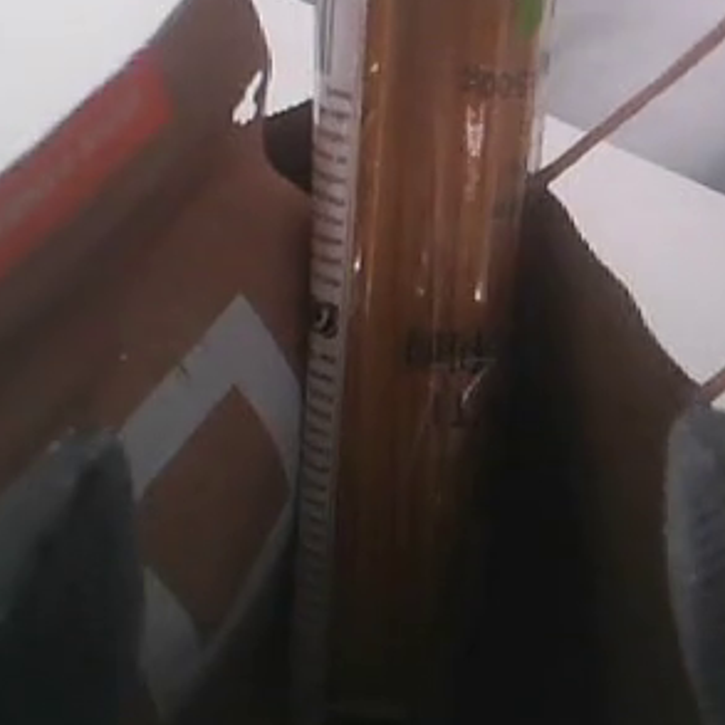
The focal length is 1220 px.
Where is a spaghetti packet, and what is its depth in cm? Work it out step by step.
Location: (431, 218)
Edges: (313, 245), (516, 251)
Apparent size = √((516 - 313)² + (251 - 245)²) = 203 px
Physical size ≈ 4.5 cm
Distance from the camera = focal length × physical size / apparent size = 1220 × 4.5 / 203 = 27.0 cm
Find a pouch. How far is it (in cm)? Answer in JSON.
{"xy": [38, 320], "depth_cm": 20.4}
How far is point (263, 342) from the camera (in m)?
0.257
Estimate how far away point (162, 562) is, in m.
0.226
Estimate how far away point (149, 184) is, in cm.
21.9
